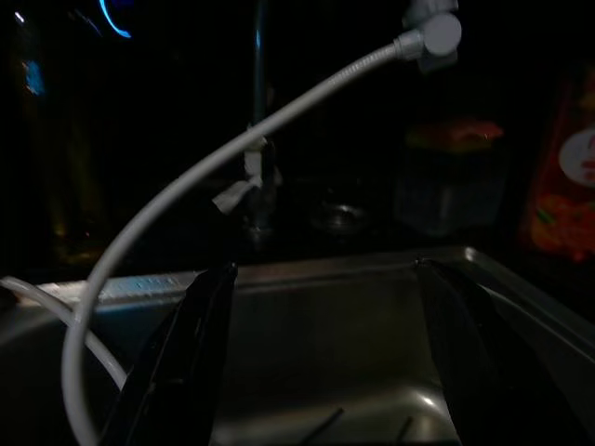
Checking: how far is point <417, 125> from my camera right now? Tell me briefly.
Answer: Depth: 0.461 m.
How much more distant from the viewpoint is point <457, 233> than point <468, 143>? Tell me briefly.
Answer: Point <457, 233> sits 0.066 m further back.
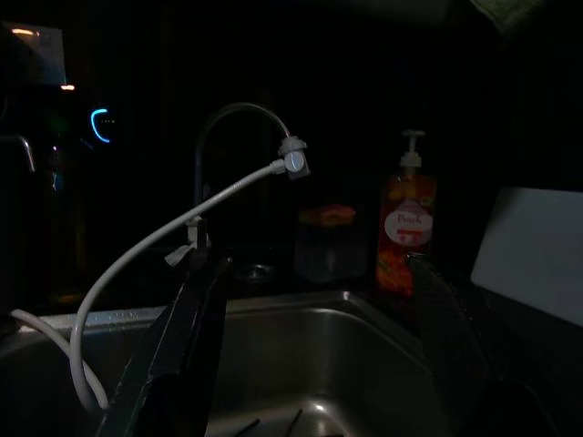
Checking: how far is point <26, 33> from my camera right now? Tell me briefly.
Answer: Depth: 0.541 m.
